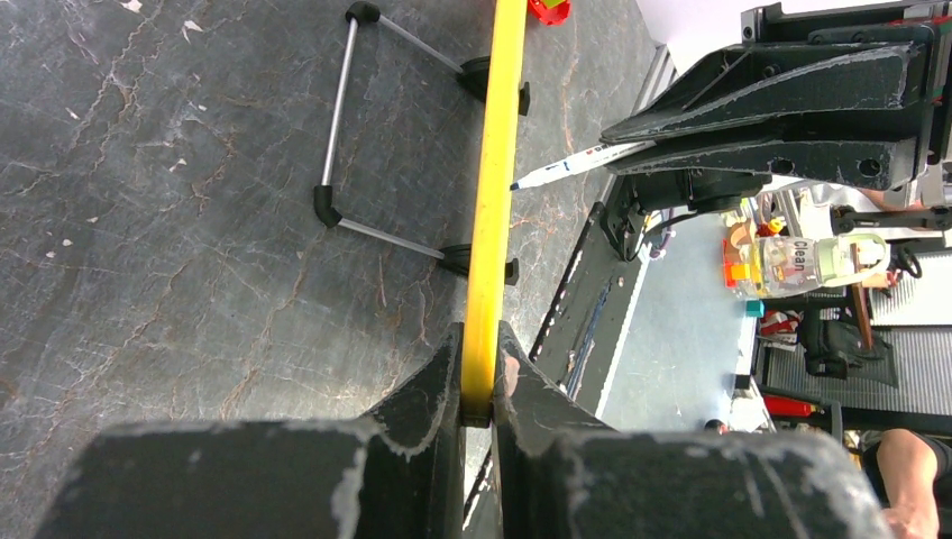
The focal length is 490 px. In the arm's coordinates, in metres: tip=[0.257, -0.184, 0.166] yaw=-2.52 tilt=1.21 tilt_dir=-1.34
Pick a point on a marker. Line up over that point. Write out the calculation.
Marker: at (603, 154)
Where the gripper would land: (267, 341)
Error right in the image ≈ 0.106 m
Error up in the image ≈ 0.094 m
Image right, in the arm's axes = (cos(yaw), sin(yaw)) = (cos(-2.52), sin(-2.52)) = (-0.813, -0.582)
Image up, in the arm's axes = (-sin(yaw), cos(yaw)) = (0.582, -0.813)
Move = error right × image right + error up × image up = 0.106 × (-0.813, -0.582) + 0.094 × (0.582, -0.813) = (-0.031, -0.138) m
Target = tip + move = (0.257, -0.184) + (-0.031, -0.138) = (0.226, -0.322) m
Length of the move = √((-0.031)² + (-0.138)²) = 0.141 m
Lined up already (within 0.02 m)? 0.141 ≥ 0.02, so no
